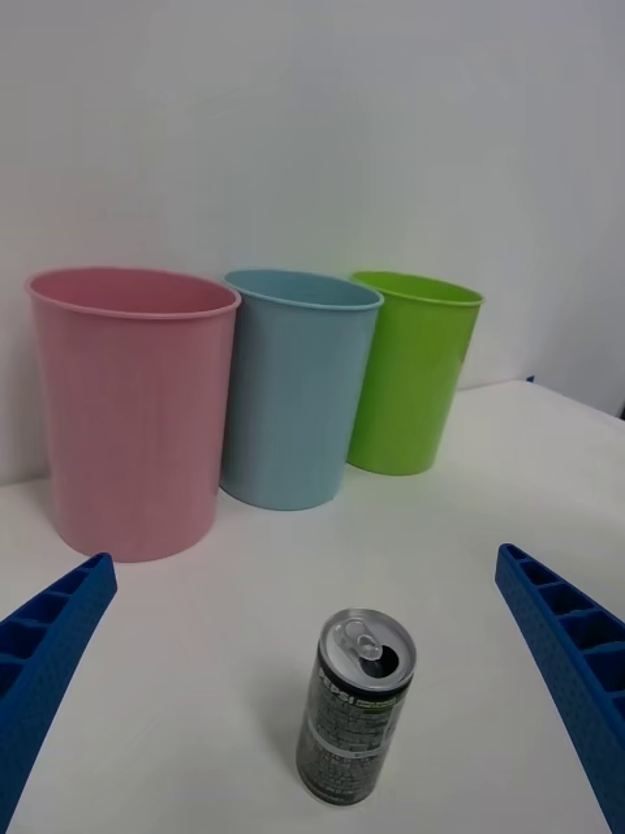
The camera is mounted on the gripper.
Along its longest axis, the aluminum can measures 11 centimeters.
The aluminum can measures 5 centimeters across.
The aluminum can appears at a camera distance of 26 centimeters.
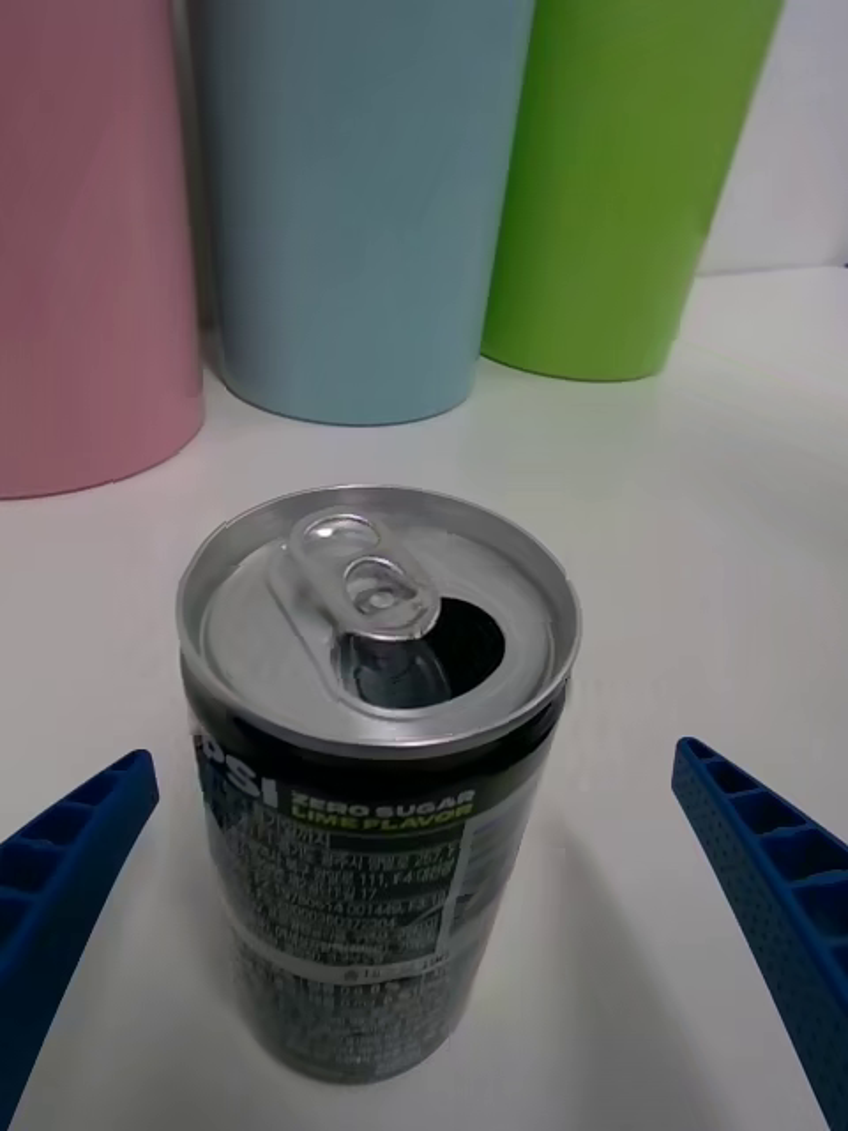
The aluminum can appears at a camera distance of 8 centimeters.
